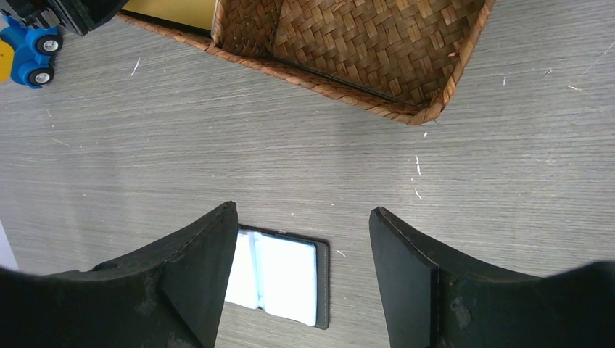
Say the depth of the spot at pixel (x=157, y=320). [cm] Roughly is fine.
The photo places the spot at pixel (x=157, y=320) at a depth of 7 cm.

Say the depth of the spot at pixel (x=286, y=321). [cm] Roughly is fine.
The photo places the spot at pixel (x=286, y=321) at a depth of 36 cm.

Say the depth of the spot at pixel (x=109, y=75). [cm] Roughly is fine.
The photo places the spot at pixel (x=109, y=75) at a depth of 36 cm.

Say the depth of the spot at pixel (x=306, y=175). [cm] Roughly is fine.
The photo places the spot at pixel (x=306, y=175) at a depth of 30 cm.

Say the depth of the spot at pixel (x=497, y=70). [cm] Roughly is fine.
The photo places the spot at pixel (x=497, y=70) at a depth of 22 cm.

